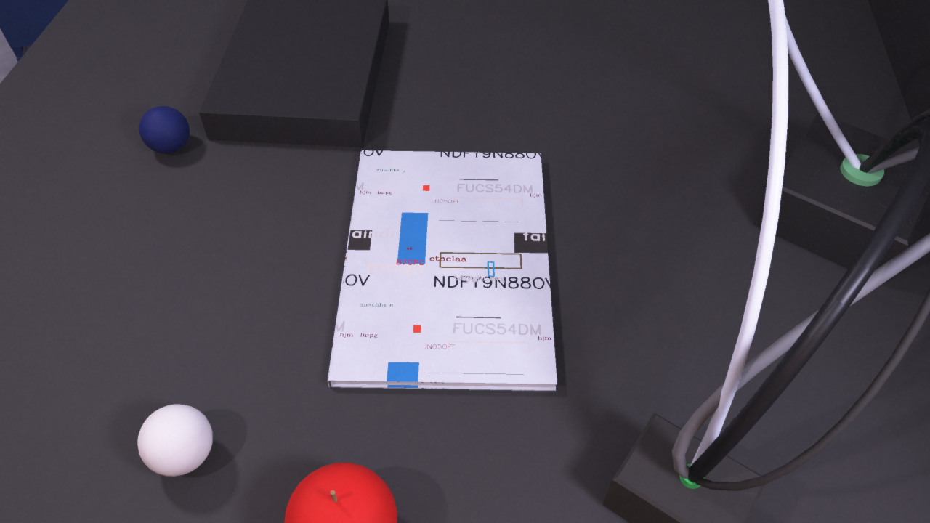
What's farther from the viewpoint: the spot at (90, 126) or the book @ (446, 275)?
A: the book @ (446, 275)
B: the spot at (90, 126)

B

does the spot at (229, 12) sit further than 2000 mm away from the lens
A: Yes
B: No

B

what depth is the ball @ (175, 440) at
A: 1426 mm
B: 968 mm
C: 446 mm
D: 657 mm

C

Please give distance of the spot at (336, 357) from the book @ (446, 275).
A: 147 mm
B: 71 mm
C: 102 mm
D: 49 mm

C

Work out how far the spot at (90, 126) is from the ball @ (175, 440).
A: 1292 mm
B: 361 mm
C: 683 mm

B

Guess how far the spot at (372, 147) is from the lens.
A: 663 mm
B: 398 mm

A

